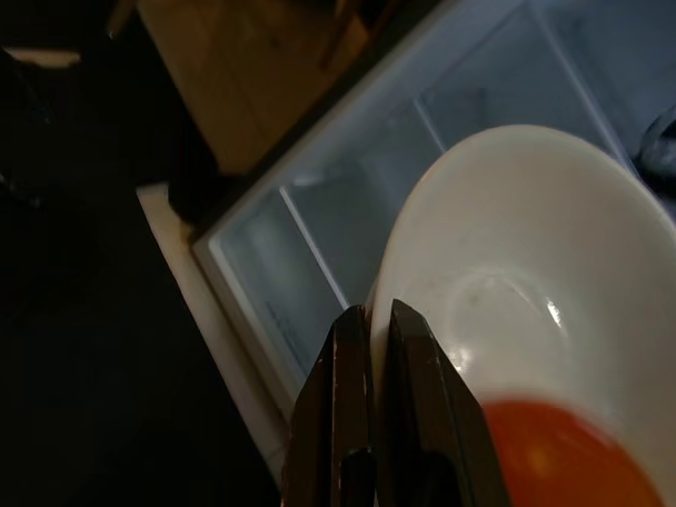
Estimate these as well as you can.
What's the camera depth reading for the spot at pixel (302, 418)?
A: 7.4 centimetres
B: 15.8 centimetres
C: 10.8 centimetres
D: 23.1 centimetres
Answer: A
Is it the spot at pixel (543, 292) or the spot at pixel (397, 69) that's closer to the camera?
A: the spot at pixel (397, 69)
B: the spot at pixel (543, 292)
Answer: B
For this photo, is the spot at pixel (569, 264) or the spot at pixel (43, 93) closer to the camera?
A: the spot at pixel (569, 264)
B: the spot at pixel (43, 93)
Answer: A
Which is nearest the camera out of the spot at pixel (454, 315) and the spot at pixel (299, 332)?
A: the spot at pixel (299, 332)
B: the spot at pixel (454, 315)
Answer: B
